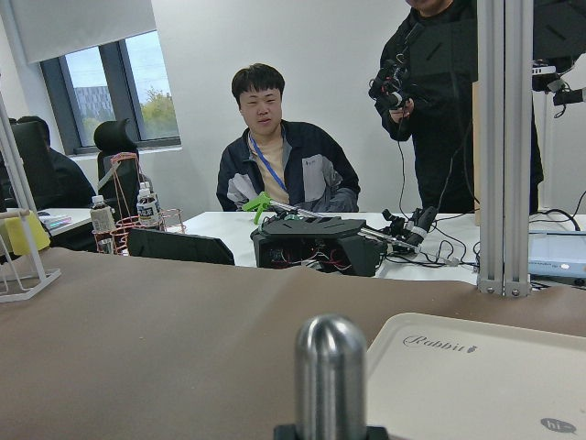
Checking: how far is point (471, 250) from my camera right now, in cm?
105.0 cm
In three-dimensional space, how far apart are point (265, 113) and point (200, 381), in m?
1.310 m
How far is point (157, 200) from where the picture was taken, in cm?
130.4 cm
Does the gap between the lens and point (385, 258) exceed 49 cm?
Yes
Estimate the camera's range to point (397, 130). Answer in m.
1.599 m
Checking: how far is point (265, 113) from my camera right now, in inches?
66.4 in
